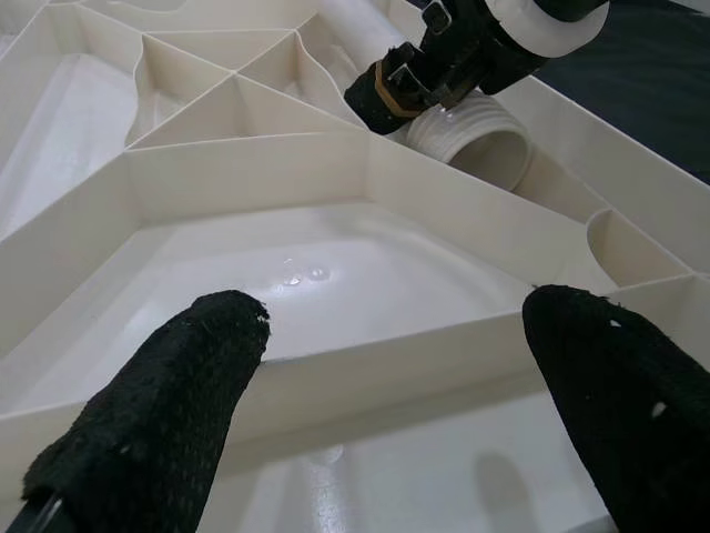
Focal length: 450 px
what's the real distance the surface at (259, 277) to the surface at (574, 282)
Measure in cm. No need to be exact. 13
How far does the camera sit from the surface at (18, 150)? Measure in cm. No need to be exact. 23
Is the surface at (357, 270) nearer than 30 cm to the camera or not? yes
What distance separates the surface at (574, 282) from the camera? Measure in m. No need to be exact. 0.19
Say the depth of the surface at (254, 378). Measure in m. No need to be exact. 0.12
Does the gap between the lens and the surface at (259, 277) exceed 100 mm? yes
